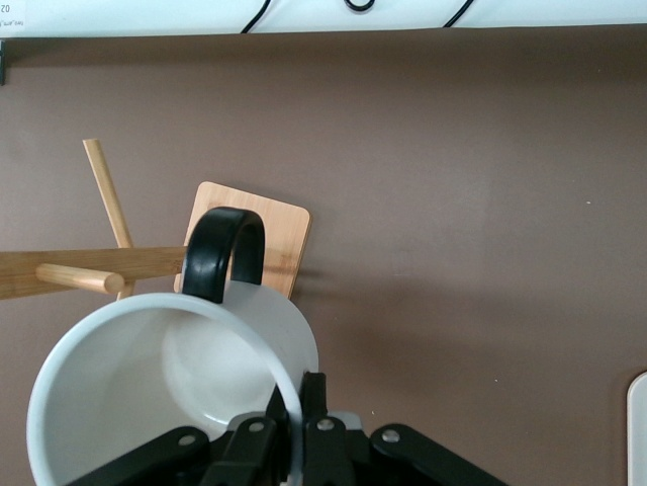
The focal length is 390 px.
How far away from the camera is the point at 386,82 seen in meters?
0.482

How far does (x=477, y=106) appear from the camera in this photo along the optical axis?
1.509 feet

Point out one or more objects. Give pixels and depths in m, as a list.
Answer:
- white cup (161, 385): 0.178 m

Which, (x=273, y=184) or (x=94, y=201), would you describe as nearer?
(x=273, y=184)

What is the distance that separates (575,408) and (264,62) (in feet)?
1.860

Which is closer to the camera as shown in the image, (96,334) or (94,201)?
(96,334)

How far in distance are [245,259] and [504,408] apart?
0.424 meters

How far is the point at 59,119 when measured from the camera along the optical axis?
22.95 inches

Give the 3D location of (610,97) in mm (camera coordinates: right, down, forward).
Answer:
(315, -166, 431)

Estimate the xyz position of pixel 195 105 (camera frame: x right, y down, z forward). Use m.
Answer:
(-0.180, -0.194, 0.535)

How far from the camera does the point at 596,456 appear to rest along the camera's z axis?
1.438ft

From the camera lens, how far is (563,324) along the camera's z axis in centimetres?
44.4

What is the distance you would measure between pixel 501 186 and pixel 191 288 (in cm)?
41.7

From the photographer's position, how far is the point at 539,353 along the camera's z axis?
450 millimetres

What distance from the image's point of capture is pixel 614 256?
1.417ft

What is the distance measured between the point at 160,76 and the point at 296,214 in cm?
28.2

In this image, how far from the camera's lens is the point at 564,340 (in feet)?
1.455
